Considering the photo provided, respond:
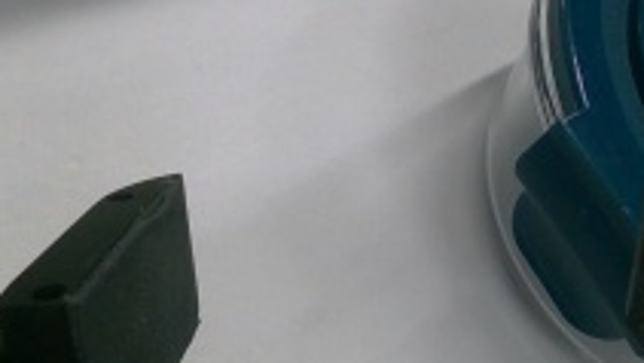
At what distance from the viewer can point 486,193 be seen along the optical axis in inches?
7.91

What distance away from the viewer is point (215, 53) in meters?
0.197

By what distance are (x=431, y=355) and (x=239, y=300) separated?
0.052 metres

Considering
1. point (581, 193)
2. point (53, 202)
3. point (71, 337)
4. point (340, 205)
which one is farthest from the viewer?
point (340, 205)

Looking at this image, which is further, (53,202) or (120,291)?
(53,202)

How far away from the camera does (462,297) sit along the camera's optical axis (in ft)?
0.593

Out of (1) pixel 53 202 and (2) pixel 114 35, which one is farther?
(2) pixel 114 35

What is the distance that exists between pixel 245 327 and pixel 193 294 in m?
0.047

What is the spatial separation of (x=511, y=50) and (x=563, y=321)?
102 mm

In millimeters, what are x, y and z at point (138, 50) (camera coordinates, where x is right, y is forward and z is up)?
(-50, 190, 36)

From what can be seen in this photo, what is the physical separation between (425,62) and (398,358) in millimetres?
100

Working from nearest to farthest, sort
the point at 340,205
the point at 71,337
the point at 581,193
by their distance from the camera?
the point at 71,337 < the point at 581,193 < the point at 340,205

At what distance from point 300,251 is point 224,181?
1.08 inches

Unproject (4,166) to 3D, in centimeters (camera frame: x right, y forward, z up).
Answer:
(-7.5, 16.3, 0.3)

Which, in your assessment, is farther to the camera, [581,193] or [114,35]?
[114,35]

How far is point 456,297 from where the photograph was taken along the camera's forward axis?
0.591 ft

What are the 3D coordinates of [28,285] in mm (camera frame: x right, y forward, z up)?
(-33, 77, -12)

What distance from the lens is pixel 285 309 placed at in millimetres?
165

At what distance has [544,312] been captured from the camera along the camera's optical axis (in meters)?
0.183

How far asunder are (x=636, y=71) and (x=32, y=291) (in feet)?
0.426

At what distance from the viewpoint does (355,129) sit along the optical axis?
0.198 meters

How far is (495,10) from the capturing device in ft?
0.790

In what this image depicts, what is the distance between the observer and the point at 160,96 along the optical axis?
18.5 centimetres
